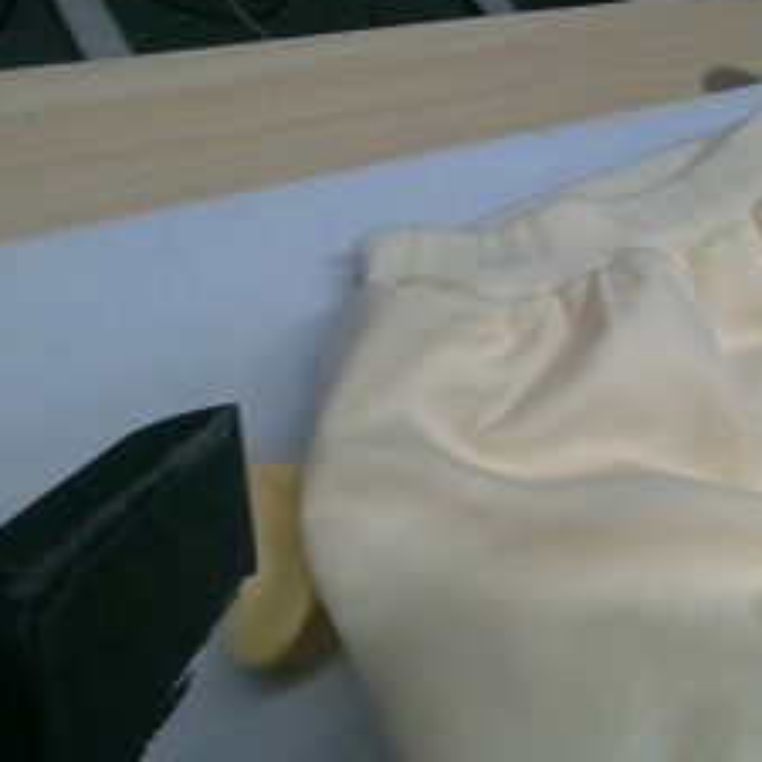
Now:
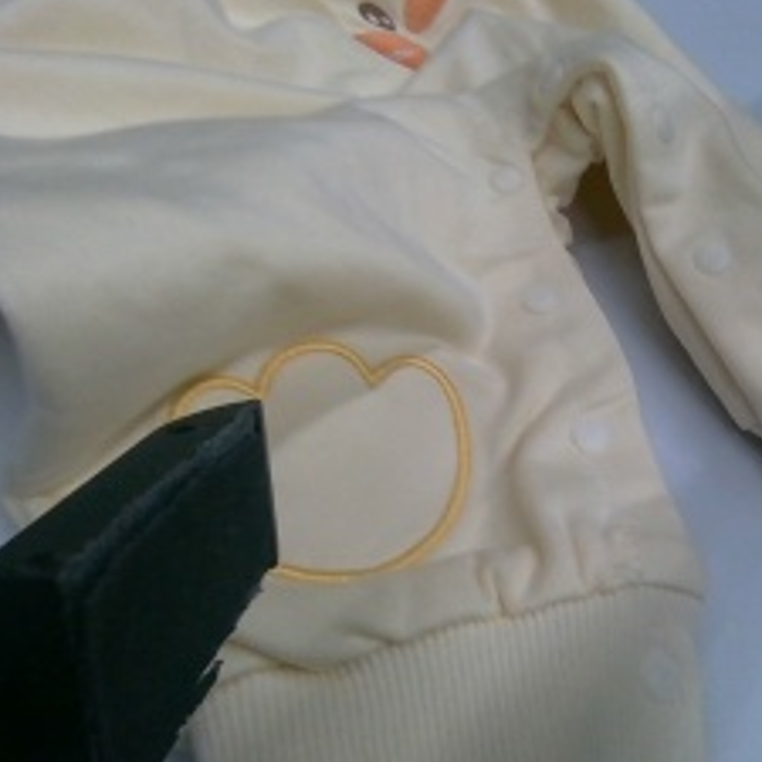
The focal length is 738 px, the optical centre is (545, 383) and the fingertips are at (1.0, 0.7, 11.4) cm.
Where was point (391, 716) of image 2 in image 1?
out of view
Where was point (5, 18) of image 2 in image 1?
[546, 421]
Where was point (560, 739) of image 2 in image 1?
out of view
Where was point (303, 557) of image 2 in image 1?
out of view
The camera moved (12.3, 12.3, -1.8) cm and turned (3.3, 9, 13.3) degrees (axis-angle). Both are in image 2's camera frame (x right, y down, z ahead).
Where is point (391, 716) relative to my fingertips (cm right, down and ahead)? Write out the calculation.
Match in image 1: out of view, so can't triangulate
Depth by eye ≈ 12.5 cm
Right of the camera = (x - centre x) × depth / focal length = (391 - 545) × 12.5 / 738 = -2.6 cm
Down from the camera = (y - centre y) × depth / focal length = (716 - 383) × 12.5 / 738 = 5.6 cm
Offset = (right, down, depth) - fingertips = (-2.6, 5.6, 12.5) - (1.0, 0.7, 11.4) = (-3.6, 4.9, 1.1) cm
Is that point where the fingertips would close? no
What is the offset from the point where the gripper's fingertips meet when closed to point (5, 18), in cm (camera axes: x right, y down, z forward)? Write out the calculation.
Match in image 1: (546, 421)
Lens distortion: small
Corrected for the turn = (546, 421) rotated by (-3.3, -9, -13.3) degrees = (444, 476)
Parallax in y = 476 - 18 = 458 px
Pixels from centre = 476 - 383 = 93 px
Depth = (focal length × move down - pixels from centre × move ahead) / parallax = (738 × 12.3 - 93 × (-1.8)) / 458 = (9077.4 - (-167.4)) / 458 = 9244.8 / 458 = 20.2 cm
Right of the camera ≈ -15.0 cm
Down from the camera ≈ -10.1 cm
Offset = (right, down, depth) - fingertips = (-15.0, -10.1, 20.2) - (1.0, 0.7, 11.4) = (-16.0, -10.8, 8.8) cm
Is that point where the fingertips would close? no
